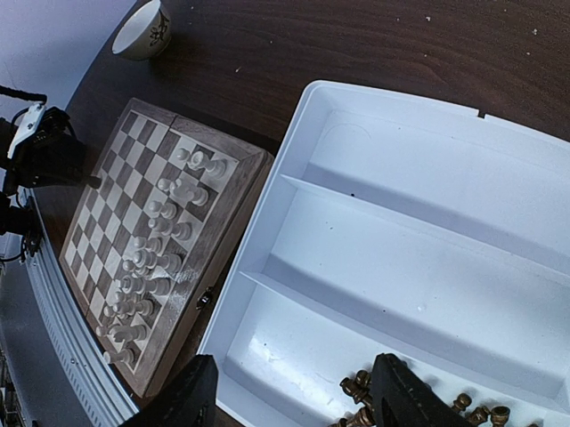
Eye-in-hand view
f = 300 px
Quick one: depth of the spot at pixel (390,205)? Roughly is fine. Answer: 9 inches.
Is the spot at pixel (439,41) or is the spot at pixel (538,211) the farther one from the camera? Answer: I think the spot at pixel (439,41).
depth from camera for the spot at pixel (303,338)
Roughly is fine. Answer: Approximately 9 inches.
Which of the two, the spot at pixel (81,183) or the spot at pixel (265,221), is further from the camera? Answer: That's the spot at pixel (81,183).
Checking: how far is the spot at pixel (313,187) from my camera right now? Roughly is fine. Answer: 9 inches, roughly.
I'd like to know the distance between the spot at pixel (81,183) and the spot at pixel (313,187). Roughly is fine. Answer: The distance is about 18 inches.
